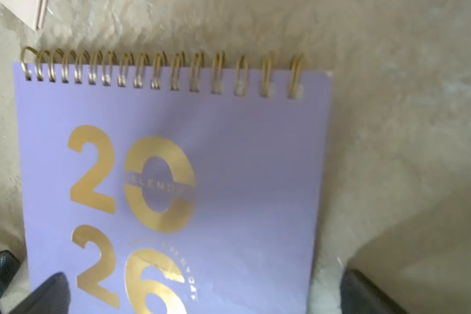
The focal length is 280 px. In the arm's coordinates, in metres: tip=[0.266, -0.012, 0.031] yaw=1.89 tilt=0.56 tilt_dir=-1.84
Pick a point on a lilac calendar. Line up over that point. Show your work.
Lilac calendar: at (171, 168)
Spot straight below the gripper: (226, 259)
Error right in the picture ≈ -0.025 m
Error up in the picture ≈ 0.033 m
Picture right, in the arm's axes = (cos(yaw), sin(yaw)) = (cos(1.89), sin(1.89)) = (-0.314, 0.949)
Picture up, in the arm's axes = (-sin(yaw), cos(yaw)) = (-0.949, -0.314)
Move = error right × picture right + error up × picture up = -0.025 × (-0.314, 0.949) + 0.033 × (-0.949, -0.314) = (-0.023, -0.034) m
Target = tip + move = (0.266, -0.012) + (-0.023, -0.034) = (0.243, -0.046) m
Distance to move = √((-0.023)² + (-0.034)²) = 0.041 m
Lined up before the move (within 0.02 m)? 0.041 ≥ 0.02, so no
